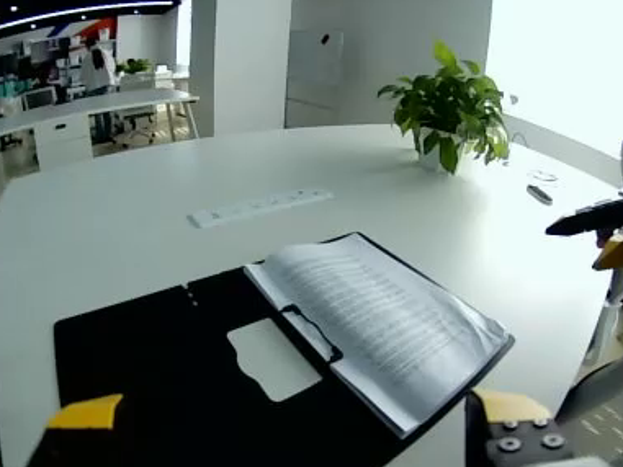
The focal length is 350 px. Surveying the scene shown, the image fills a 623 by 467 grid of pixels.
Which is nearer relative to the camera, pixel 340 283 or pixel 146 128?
pixel 340 283

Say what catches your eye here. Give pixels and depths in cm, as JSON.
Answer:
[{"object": "folder", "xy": [211, 391], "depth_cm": 29.3}]

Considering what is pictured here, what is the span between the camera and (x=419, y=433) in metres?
0.265

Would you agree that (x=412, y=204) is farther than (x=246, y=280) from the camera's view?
Yes

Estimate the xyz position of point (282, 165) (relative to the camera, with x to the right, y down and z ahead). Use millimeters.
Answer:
(-76, -177, 886)

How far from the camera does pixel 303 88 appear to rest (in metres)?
3.654

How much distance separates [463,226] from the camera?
0.656 meters

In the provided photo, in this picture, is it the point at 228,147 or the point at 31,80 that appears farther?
the point at 31,80

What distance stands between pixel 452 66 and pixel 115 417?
1.029 meters

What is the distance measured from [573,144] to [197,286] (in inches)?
95.63

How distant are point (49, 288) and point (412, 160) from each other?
100.8 centimetres

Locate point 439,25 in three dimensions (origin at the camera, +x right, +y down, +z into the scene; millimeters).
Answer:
(1047, -1688, 2295)

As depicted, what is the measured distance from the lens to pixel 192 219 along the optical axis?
0.591 m

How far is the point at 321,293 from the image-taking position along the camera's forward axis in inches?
16.41

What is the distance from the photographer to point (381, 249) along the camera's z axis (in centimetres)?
54.7

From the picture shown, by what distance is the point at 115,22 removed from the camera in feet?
17.211

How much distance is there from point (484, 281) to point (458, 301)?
10.2 cm

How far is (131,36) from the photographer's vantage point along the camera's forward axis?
5557 millimetres
